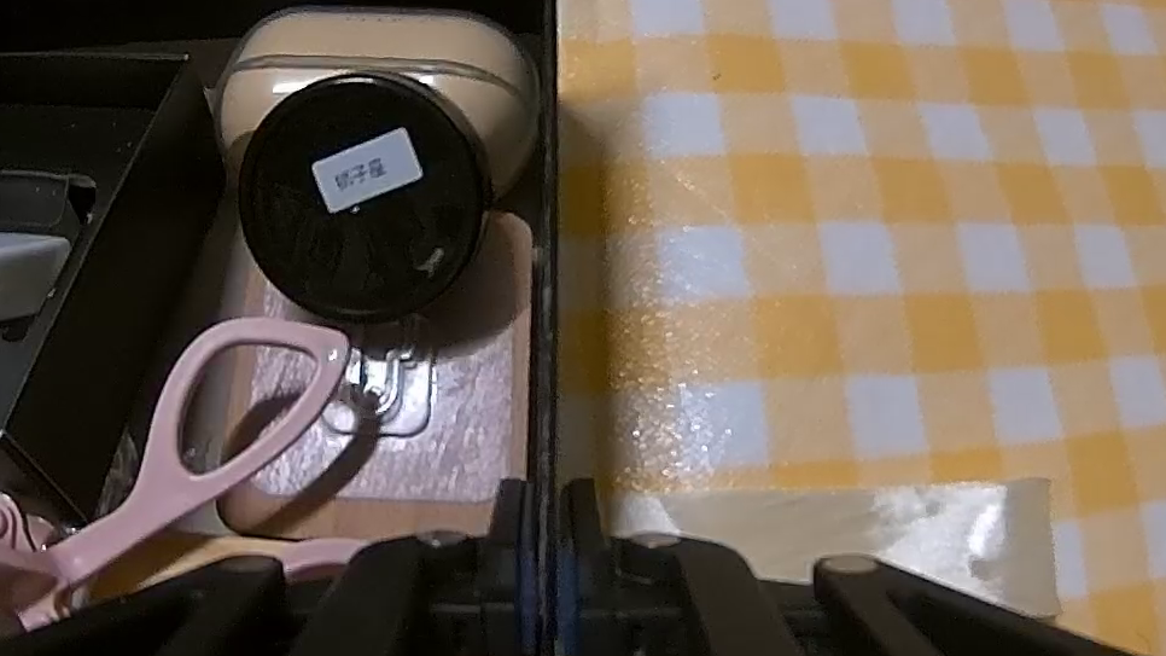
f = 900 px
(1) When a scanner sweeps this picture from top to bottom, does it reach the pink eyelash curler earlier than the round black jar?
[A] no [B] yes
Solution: [A]
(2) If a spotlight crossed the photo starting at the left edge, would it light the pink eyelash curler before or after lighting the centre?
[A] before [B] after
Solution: [A]
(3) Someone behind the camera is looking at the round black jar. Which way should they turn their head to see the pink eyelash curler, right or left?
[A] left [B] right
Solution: [A]
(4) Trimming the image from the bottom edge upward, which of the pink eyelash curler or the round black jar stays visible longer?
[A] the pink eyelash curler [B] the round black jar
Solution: [B]
